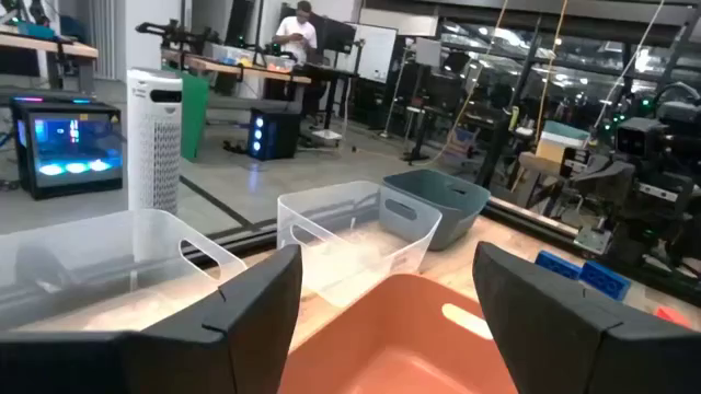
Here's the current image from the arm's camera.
How much distance separates the camera from pixel (x=374, y=215)? I need it in cm.
Answer: Somewhere near 59.3 cm.
At what distance from the camera does pixel (x=280, y=185) appear? I need it in cm.
Answer: About 298.8 cm.
i need the depth for pixel (x=206, y=200)
I need it in cm.
Answer: Pixel (x=206, y=200) sits about 245.4 cm away.
Could you check if pixel (x=173, y=281) is closer to the camera than 20 cm? Return a boolean.
Answer: False
Camera distance of pixel (x=114, y=325)? I need it in cm.
Answer: 29.0 cm.
Please tell me whether pixel (x=491, y=362) or pixel (x=623, y=22) is farther from the camera.
Answer: Pixel (x=623, y=22).
Pixel (x=491, y=362) is how far from pixel (x=173, y=281)? I need it in cm.
Answer: ~29.9 cm
